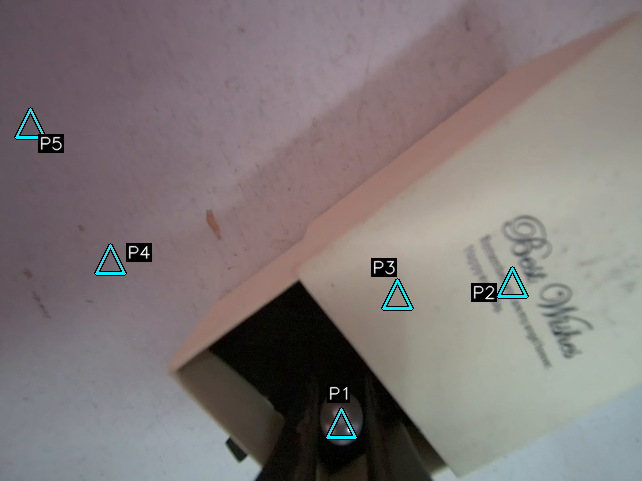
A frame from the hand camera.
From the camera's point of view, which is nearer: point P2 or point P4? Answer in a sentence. Point P2 is the nearer one.
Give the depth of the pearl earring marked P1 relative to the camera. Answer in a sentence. It's 84 mm away.
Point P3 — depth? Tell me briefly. Maybe 65 mm.
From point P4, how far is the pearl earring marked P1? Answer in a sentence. I'd say 91 mm.
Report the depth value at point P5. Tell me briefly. Roughly 84 mm.
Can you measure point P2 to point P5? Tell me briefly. Somewhere around 141 mm.
